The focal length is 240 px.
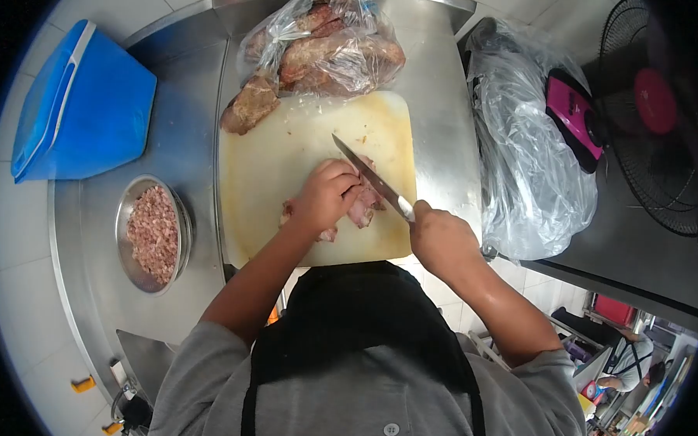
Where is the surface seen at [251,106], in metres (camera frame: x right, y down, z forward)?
(-0.177, -0.202, 0.372)

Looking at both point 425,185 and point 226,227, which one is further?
point 425,185

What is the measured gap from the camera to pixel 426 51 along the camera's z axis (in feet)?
1.54

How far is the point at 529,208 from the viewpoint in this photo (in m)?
0.43

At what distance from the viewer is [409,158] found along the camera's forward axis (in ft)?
1.47

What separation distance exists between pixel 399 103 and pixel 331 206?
0.861 feet

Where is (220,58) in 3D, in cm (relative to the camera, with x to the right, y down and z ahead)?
(-32.3, -40.0, 43.4)

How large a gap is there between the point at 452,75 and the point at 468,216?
1.152 feet

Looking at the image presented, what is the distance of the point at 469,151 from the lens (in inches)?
19.26

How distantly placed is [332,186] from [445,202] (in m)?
0.27

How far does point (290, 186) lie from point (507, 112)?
1.600 ft

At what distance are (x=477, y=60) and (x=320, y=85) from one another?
40.9 cm

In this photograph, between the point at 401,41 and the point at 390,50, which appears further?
the point at 401,41

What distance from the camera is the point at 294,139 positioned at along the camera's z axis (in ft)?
1.44

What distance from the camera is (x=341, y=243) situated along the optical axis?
0.44 metres

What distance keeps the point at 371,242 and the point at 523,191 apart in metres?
0.35

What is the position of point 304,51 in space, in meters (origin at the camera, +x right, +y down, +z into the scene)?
(-0.078, -0.285, 0.331)

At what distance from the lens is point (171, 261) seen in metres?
0.39

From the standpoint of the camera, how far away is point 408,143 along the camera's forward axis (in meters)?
0.44

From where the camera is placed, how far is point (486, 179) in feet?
1.60
